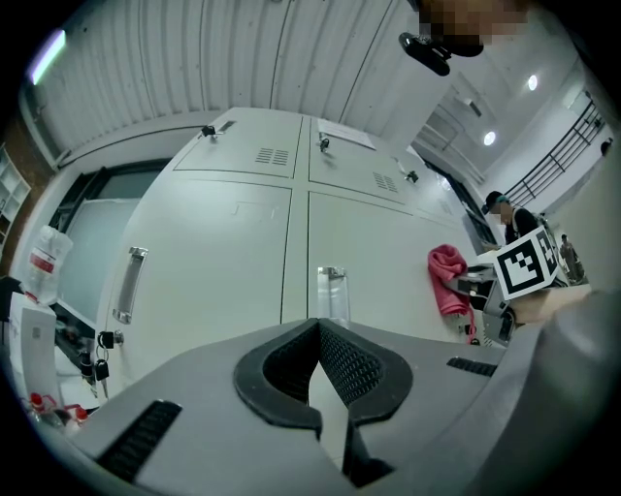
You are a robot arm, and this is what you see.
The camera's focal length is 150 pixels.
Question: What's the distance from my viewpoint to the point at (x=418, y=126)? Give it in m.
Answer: Around 0.983 meters.

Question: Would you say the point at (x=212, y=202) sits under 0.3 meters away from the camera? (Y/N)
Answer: Y.

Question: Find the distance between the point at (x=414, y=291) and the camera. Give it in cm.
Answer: Around 22.1 centimeters.

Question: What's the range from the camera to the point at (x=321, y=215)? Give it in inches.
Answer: Around 9.5 inches.

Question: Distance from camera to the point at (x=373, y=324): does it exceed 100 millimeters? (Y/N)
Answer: Y.

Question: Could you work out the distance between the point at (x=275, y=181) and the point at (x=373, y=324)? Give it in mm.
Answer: Around 285 millimeters.

